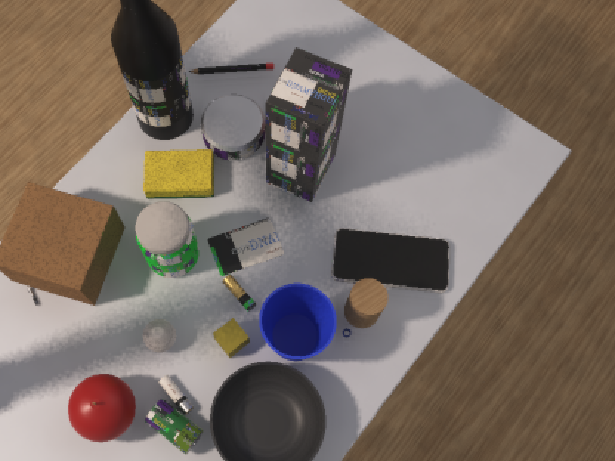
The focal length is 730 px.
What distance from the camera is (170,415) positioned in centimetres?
81.7

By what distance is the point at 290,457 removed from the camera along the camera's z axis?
2.715 feet

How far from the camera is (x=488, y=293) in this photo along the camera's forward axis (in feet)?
5.59

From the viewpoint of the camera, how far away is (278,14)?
41.25 inches

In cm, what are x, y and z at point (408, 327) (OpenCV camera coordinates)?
(12.2, 11.8, 90.1)

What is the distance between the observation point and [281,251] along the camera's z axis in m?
0.92

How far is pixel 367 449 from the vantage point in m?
1.57

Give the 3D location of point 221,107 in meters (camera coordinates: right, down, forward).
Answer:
(-0.115, -0.163, 0.952)

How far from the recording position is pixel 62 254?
830mm

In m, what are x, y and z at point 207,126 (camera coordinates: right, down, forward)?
(-0.131, -0.136, 0.941)

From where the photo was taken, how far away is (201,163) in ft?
3.05

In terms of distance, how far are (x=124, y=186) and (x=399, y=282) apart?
37.7cm

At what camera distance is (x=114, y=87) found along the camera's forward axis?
72.31 inches
